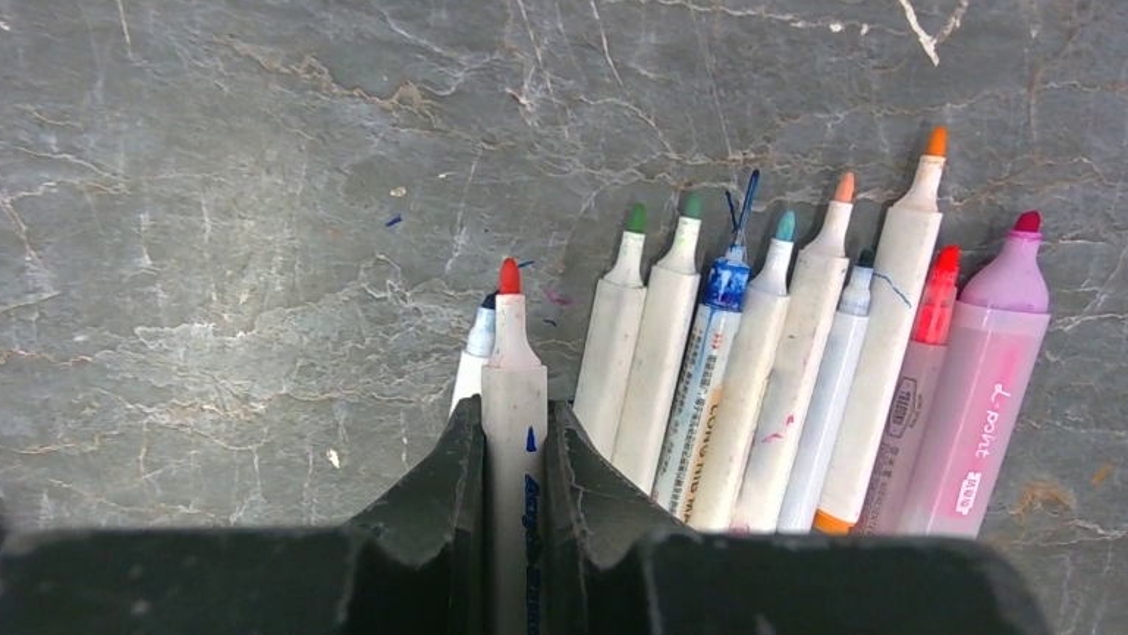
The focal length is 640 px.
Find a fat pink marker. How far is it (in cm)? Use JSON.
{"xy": [998, 332], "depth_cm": 16.3}
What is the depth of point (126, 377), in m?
0.166
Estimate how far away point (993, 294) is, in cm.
16.2
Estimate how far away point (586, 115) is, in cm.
15.5
